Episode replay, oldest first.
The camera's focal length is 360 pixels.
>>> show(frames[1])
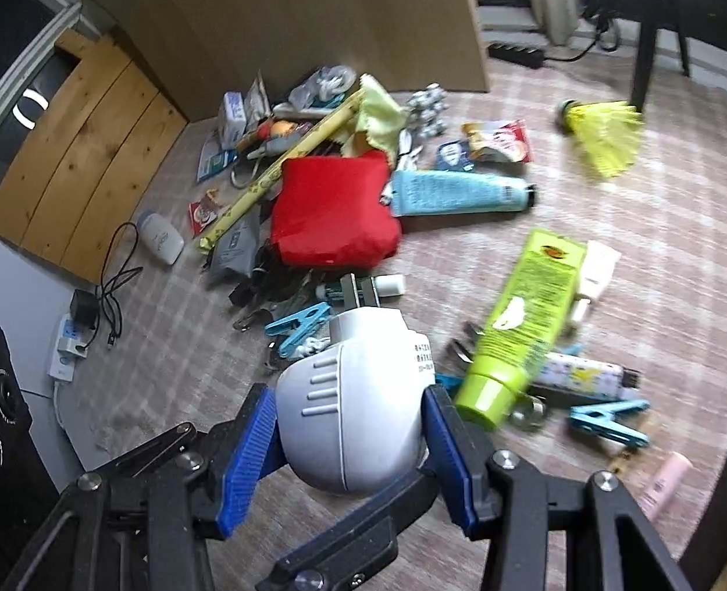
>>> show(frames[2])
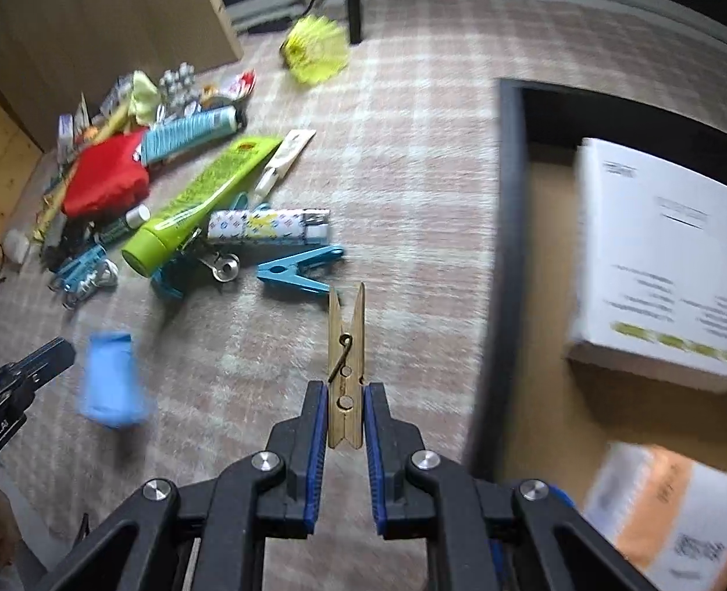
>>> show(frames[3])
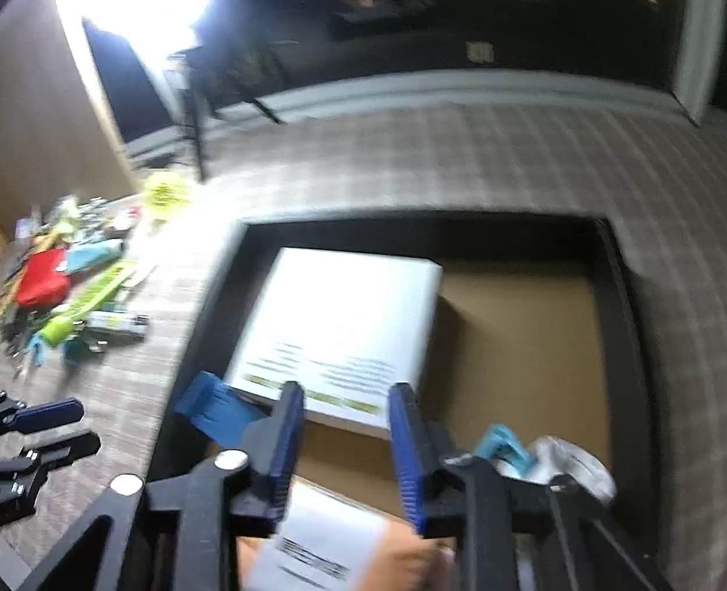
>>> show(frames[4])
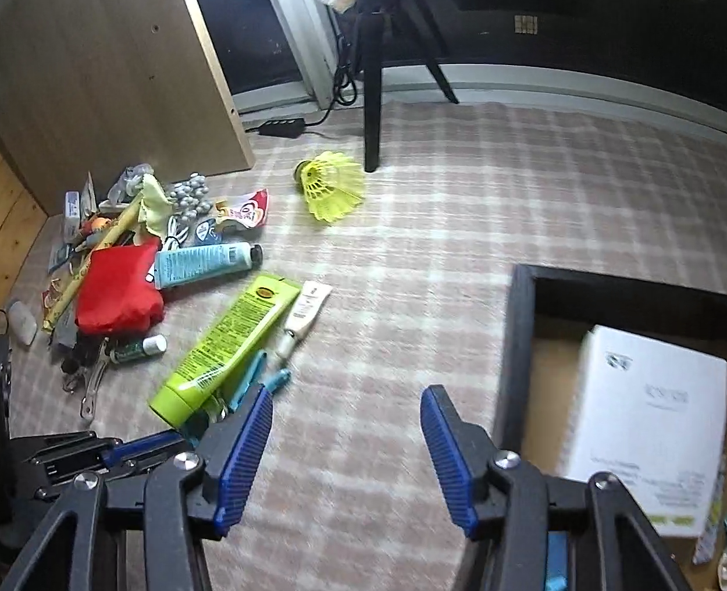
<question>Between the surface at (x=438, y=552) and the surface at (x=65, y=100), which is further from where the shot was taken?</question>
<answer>surface at (x=65, y=100)</answer>
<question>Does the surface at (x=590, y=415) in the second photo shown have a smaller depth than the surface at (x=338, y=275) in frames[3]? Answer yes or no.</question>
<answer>Yes.</answer>
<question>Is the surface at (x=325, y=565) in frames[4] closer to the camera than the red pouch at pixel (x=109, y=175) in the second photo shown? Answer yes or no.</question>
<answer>Yes.</answer>
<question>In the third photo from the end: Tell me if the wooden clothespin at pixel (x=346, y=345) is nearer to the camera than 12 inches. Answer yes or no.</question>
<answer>Yes.</answer>
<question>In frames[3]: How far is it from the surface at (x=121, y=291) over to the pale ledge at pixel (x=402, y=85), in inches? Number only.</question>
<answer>19.2</answer>
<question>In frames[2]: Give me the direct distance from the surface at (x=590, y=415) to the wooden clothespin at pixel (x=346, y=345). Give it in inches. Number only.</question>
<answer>5.3</answer>
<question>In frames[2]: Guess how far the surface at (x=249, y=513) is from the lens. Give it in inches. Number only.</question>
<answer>2.4</answer>
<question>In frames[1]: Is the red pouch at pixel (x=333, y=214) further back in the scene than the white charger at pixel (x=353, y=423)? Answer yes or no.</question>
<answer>Yes.</answer>
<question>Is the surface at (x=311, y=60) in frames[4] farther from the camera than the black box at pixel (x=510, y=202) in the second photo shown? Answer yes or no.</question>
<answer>Yes.</answer>
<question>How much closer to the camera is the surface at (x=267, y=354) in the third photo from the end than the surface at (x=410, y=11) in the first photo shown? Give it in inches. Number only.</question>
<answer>1.7</answer>
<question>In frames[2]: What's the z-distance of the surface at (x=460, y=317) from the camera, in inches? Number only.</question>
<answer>7.5</answer>
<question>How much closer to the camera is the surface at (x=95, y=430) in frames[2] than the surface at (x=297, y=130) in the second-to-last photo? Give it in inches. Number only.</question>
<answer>10.1</answer>
